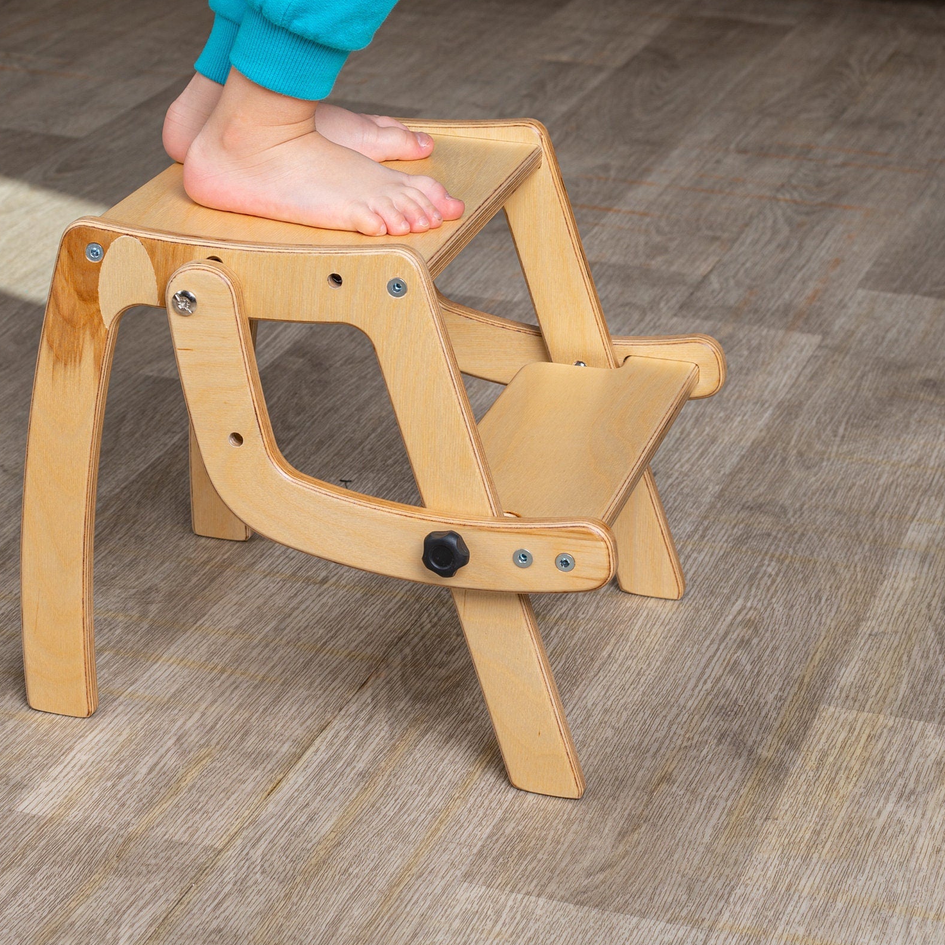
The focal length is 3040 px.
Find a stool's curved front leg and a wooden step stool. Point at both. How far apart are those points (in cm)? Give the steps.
Stool's curved front leg: pixel (65, 485), depth ~ 158.8 cm
Wooden step stool: pixel (422, 340), depth ~ 152.0 cm
Offset in the image plane ~ 19.8 cm
Depth offset = 158.8 - 152.0 = 6.8 cm
Distance = sqrt(offset in the image plane**2 + depth offset**2) = sqrt(19.8**2 + 6.8**2) = 20.9 cm
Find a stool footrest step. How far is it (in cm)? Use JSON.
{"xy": [581, 433], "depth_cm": 163.6}
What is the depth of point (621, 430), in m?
1.627
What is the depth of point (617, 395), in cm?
167.4
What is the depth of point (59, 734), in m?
1.598
